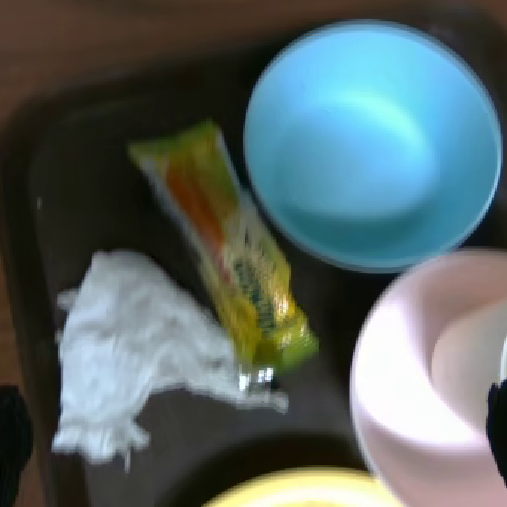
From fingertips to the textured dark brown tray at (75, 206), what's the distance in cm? about 19.6 cm
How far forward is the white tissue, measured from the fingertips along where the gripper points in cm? about 10.7 cm
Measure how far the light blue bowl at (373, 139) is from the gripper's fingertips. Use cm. about 20.8 cm
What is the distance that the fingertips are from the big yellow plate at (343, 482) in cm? about 15.3 cm
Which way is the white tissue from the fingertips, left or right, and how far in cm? left by 4.9 cm
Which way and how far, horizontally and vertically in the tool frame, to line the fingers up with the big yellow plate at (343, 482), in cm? right by 4.2 cm and down by 12.5 cm
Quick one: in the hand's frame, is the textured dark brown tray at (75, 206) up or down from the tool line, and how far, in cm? down by 2.6 cm
